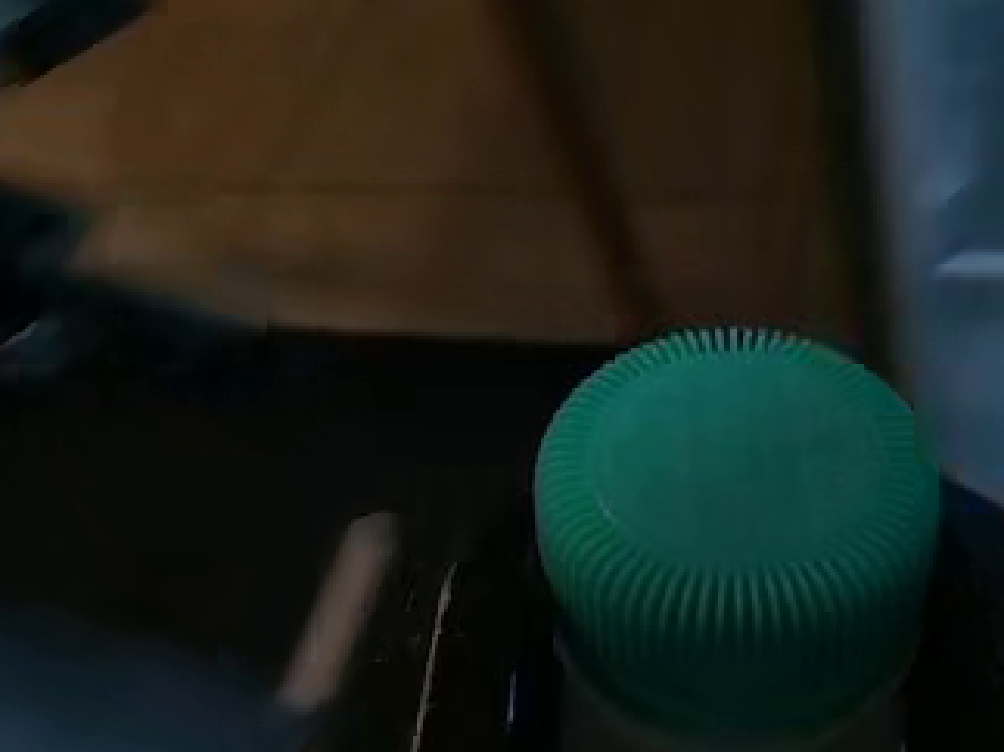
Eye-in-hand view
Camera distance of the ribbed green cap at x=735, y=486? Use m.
~0.081 meters.

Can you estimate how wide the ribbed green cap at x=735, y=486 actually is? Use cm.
~2.6 centimeters.

